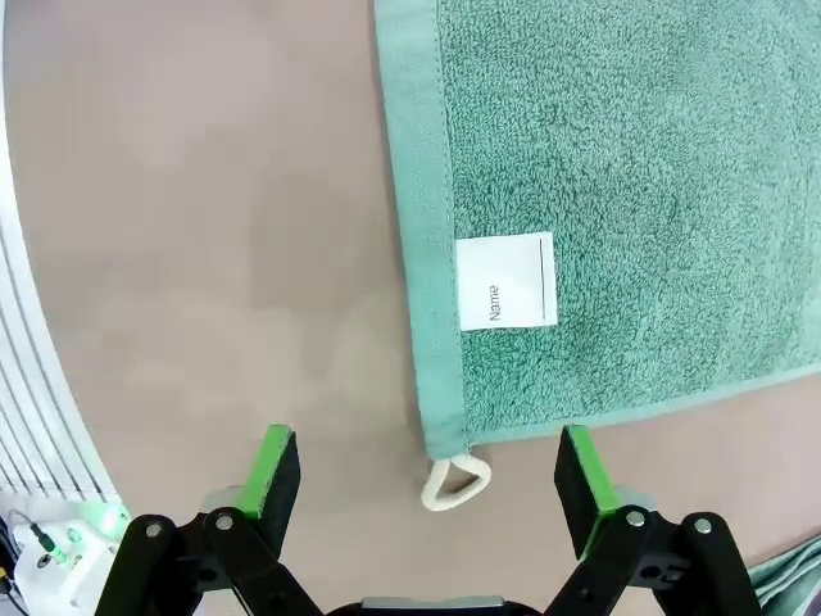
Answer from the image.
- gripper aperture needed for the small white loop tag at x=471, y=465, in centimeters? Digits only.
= 2.8
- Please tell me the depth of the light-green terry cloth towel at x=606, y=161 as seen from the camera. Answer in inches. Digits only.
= 5.5
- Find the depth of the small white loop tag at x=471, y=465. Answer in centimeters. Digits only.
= 17.8
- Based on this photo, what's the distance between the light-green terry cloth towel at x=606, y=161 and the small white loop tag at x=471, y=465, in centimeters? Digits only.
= 12.5
